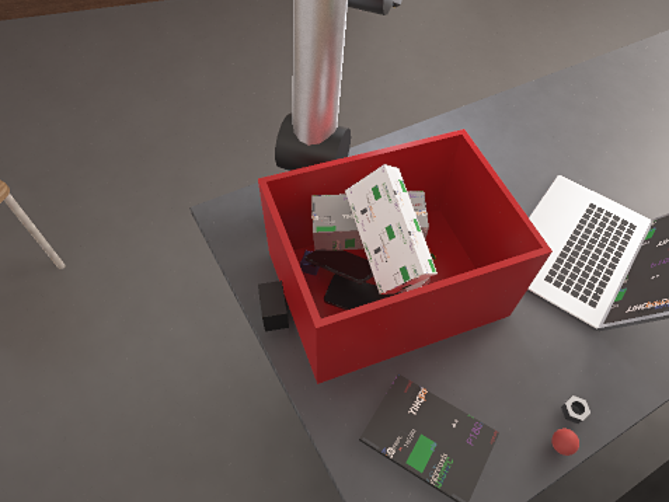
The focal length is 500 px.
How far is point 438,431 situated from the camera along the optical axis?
0.825 meters

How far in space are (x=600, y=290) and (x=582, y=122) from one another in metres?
0.534

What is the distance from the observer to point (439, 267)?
1029 millimetres

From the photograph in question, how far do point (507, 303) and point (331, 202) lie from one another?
370 millimetres

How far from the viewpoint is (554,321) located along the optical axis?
37.92 inches

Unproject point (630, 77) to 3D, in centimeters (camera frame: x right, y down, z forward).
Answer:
(84.5, -49.4, 142.3)

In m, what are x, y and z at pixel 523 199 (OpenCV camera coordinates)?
(0.436, -0.118, 1.146)

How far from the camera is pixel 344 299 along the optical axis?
0.971 m

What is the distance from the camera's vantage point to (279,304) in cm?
90.8

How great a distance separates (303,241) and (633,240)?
714 millimetres

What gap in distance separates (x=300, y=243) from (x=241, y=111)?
5.944ft

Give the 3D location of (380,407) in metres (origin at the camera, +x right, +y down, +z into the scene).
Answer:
(0.079, 0.268, 0.848)

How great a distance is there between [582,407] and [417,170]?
526mm

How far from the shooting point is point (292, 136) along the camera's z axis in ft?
3.107

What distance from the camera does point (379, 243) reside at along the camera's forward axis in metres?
0.795

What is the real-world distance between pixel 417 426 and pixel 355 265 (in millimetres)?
304

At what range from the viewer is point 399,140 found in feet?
4.095

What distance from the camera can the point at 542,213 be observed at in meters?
1.107
